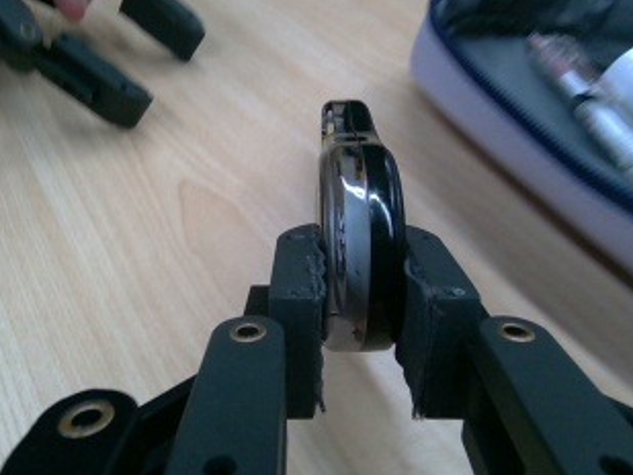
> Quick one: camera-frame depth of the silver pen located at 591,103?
0.175 meters.
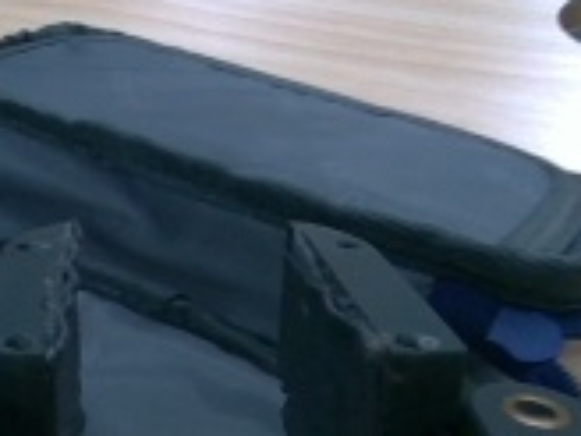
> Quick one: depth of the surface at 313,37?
0.321 meters.
